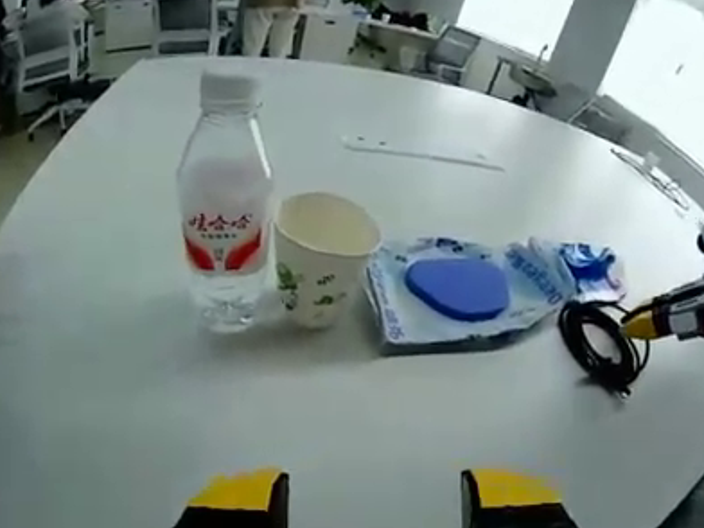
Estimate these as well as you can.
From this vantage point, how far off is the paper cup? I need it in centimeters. Its depth is about 27.3 cm.
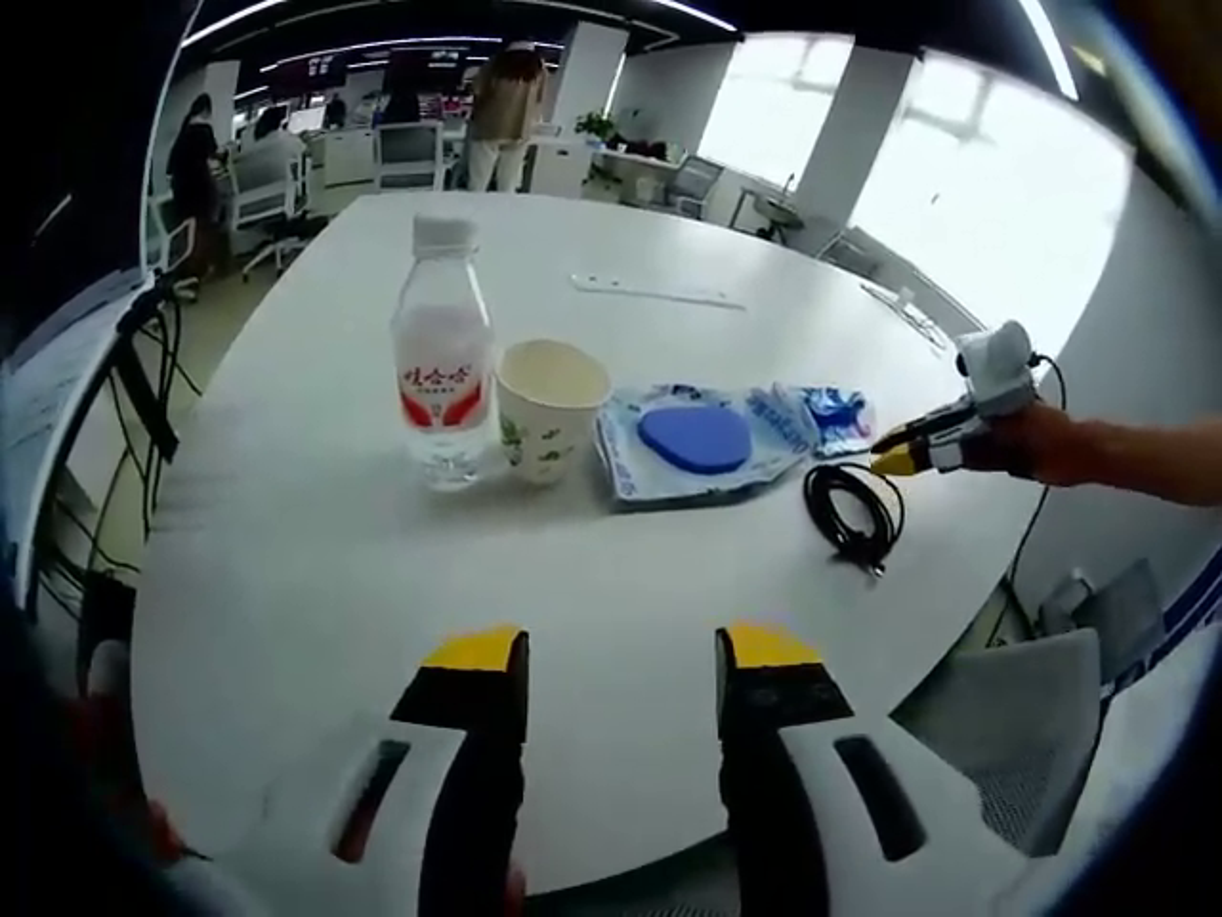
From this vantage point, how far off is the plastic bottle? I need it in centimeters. Its depth is about 16.9 cm.
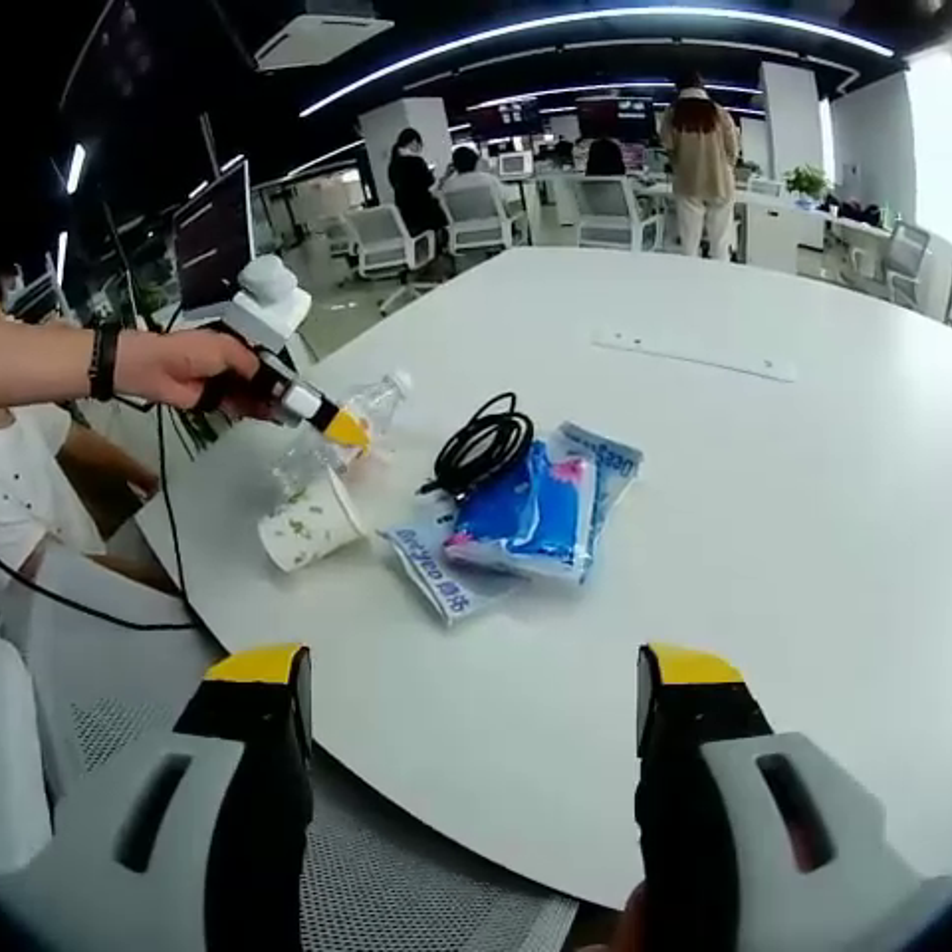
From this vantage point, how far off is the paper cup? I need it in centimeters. Its depth is about 31.8 cm.
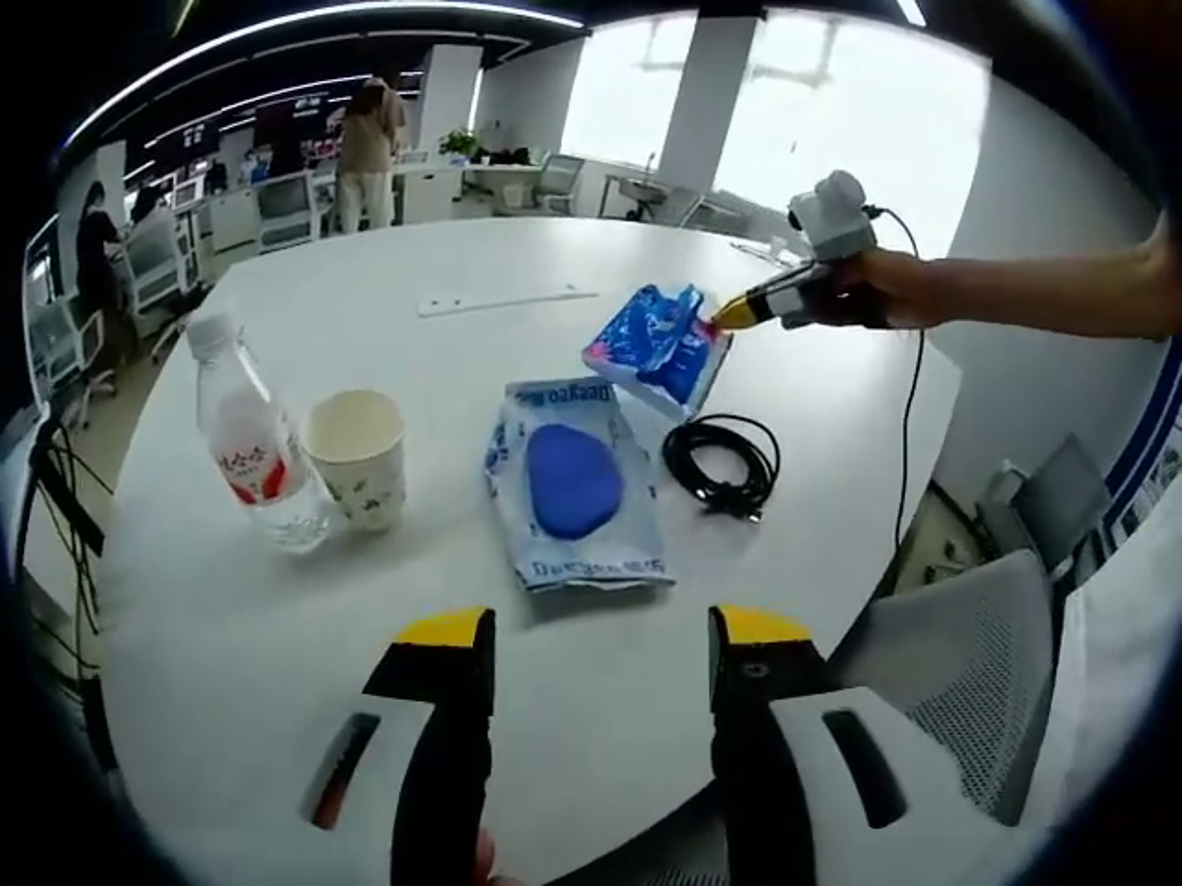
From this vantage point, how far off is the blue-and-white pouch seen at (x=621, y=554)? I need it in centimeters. Its depth is about 26.3 cm.
